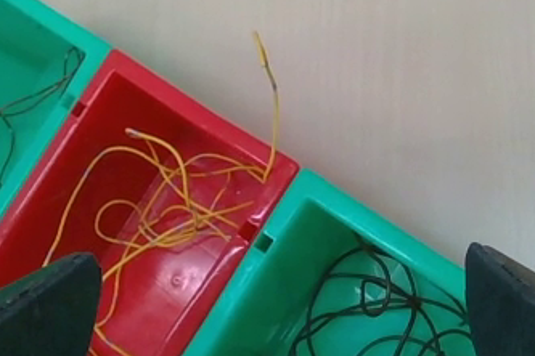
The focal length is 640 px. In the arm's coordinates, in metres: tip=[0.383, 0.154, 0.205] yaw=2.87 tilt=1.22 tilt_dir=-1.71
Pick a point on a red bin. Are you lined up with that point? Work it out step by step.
Red bin: pixel (206, 114)
Where the gripper would land, going straight down: (418, 328)
Offset right in the image ≈ -0.073 m
Offset up in the image ≈ 0.091 m
Image right, in the arm's axes = (cos(yaw), sin(yaw)) = (cos(2.87), sin(2.87)) = (-0.963, 0.268)
Image up, in the arm's axes = (-sin(yaw), cos(yaw)) = (-0.268, -0.963)
Move = offset right · image right + offset up · image up = -0.073 · (-0.963, 0.268) + 0.091 · (-0.268, -0.963) = (0.046, -0.107) m
New position = tip + move = (0.383, 0.154) + (0.046, -0.107) = (0.429, 0.047) m
Length of the move = √(0.046² + (-0.107)²) = 0.116 m
Lined up (within 0.02 m)? 0.116 ≥ 0.02, so no
